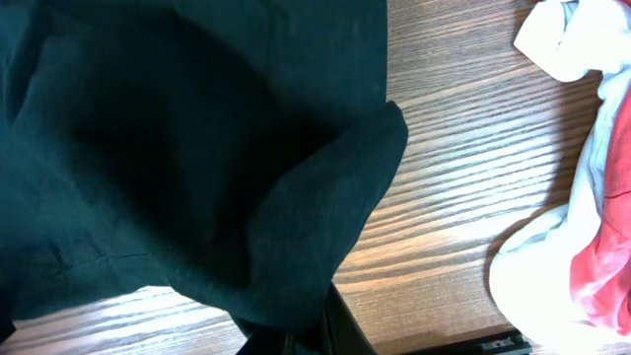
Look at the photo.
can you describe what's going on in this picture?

a big, dark, rumpled cloth covers much of the left and middle of a wood-grain surface. on the right there's another bunched-up fabric in white and pinkish red. some black parts poke in at the bottom edge, and bright light falls across parts of the wood.

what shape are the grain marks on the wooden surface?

long, thin lines

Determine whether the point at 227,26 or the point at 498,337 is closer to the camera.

The point at 227,26.

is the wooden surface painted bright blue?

no, it's a brownish wood colour

